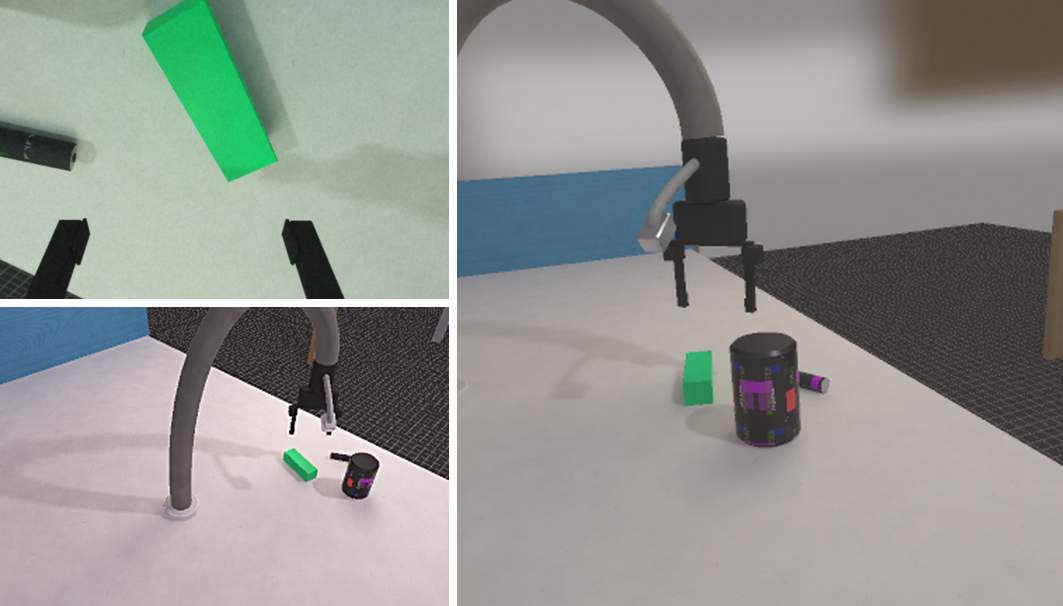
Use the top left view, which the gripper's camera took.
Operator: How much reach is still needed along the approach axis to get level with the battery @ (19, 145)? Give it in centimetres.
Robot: approx. 8.6 cm
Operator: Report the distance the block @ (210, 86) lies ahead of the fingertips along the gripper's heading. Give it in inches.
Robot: approx. 2.9 in
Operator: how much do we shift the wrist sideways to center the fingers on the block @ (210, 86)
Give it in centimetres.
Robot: 1.4 cm right
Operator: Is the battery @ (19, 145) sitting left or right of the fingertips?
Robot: left
